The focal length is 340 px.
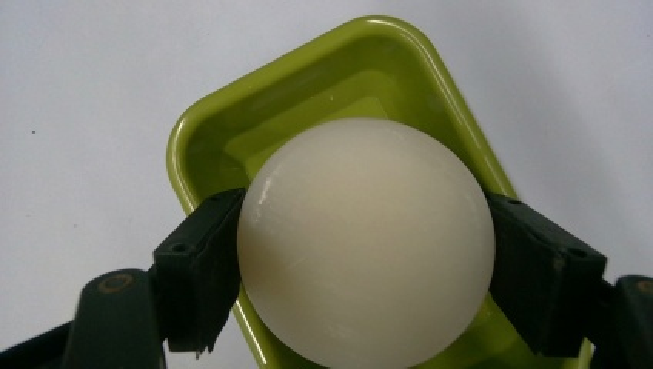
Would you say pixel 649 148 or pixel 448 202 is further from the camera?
pixel 649 148

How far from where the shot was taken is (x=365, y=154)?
76 millimetres

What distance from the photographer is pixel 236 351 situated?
13.4 centimetres

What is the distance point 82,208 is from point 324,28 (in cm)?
12.9

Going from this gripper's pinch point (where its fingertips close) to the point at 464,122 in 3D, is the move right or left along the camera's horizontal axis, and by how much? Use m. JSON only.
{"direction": "right", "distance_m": 0.032}

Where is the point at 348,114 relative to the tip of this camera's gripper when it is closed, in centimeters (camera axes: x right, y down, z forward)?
(0.0, -3.3, 1.6)

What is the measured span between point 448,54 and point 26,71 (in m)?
0.18

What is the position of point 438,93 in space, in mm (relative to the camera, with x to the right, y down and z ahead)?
(34, -28, 101)

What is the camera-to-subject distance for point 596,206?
0.13m

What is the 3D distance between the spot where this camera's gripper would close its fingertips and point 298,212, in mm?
40

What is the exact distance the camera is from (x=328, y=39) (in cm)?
10.2

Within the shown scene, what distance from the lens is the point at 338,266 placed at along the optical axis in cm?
7.4

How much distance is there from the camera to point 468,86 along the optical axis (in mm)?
134

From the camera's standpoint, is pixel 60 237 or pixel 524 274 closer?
pixel 524 274

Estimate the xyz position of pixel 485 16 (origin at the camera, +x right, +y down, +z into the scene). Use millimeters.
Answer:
(65, -69, 135)

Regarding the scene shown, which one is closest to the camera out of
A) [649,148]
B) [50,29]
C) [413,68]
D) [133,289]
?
[133,289]

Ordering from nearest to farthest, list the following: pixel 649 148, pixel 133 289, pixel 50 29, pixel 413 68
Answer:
pixel 133 289, pixel 413 68, pixel 649 148, pixel 50 29

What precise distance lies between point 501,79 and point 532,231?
85 millimetres

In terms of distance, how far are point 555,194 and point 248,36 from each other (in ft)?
0.46

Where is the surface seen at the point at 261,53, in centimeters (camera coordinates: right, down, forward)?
(-2.7, -5.5, 14.1)

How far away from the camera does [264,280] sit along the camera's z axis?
3.05 inches

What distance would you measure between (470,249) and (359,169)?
3.1cm

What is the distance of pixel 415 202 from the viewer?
74mm

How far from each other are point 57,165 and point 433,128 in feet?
0.52

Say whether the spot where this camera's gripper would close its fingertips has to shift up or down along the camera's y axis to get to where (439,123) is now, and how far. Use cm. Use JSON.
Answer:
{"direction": "up", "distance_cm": 2.6}

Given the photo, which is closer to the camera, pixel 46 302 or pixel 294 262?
pixel 294 262

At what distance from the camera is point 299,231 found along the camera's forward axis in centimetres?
7.5
